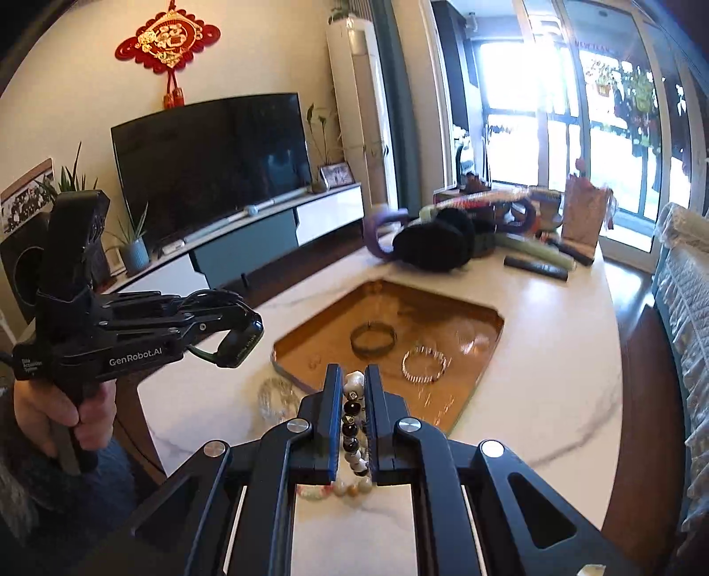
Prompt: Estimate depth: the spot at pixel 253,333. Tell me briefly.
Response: 17.7 cm from the camera.

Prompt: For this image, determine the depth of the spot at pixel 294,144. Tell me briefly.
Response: About 140.4 cm from the camera.

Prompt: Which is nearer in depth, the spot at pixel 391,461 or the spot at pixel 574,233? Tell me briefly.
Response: The spot at pixel 391,461 sits closer.

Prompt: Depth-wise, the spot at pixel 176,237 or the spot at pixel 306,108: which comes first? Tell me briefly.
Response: The spot at pixel 176,237, by the look of it.

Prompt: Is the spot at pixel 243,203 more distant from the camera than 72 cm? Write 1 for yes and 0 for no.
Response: 1

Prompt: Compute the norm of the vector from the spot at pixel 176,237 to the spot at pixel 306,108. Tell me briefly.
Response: Around 121.0 cm.

